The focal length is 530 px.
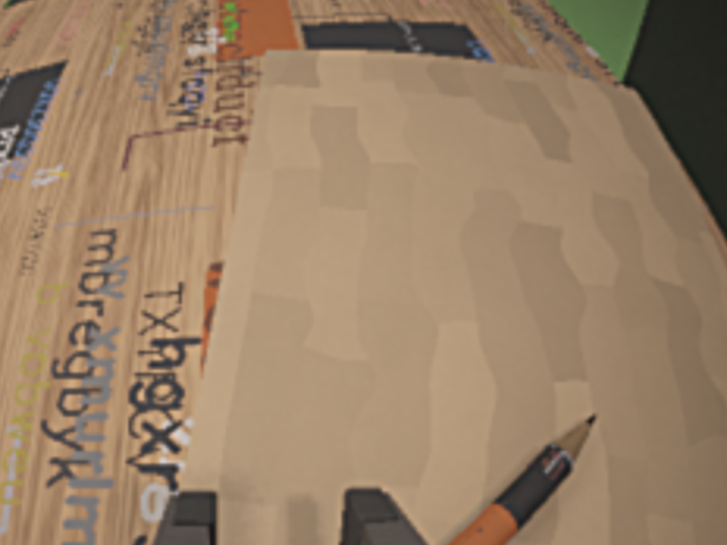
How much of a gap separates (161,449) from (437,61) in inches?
12.03

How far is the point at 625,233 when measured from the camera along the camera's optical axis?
10.53 inches

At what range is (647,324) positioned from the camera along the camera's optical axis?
233 mm

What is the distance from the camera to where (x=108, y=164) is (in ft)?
0.897

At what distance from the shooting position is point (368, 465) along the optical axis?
18.2 centimetres

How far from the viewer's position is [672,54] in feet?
2.170

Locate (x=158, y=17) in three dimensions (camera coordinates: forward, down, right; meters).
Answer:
(0.394, -0.226, -0.156)

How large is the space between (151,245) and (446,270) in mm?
138

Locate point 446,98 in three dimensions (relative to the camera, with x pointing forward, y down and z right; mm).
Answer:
(323, -109, 57)

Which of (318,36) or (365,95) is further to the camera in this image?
(318,36)

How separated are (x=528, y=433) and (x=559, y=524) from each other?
3.7cm

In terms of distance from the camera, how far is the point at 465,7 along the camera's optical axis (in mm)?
418

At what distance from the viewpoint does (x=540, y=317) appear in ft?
0.749

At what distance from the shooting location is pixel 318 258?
23.7cm

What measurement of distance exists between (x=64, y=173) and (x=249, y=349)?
167 mm

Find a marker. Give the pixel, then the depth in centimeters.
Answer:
(484, 534), 15.7 centimeters
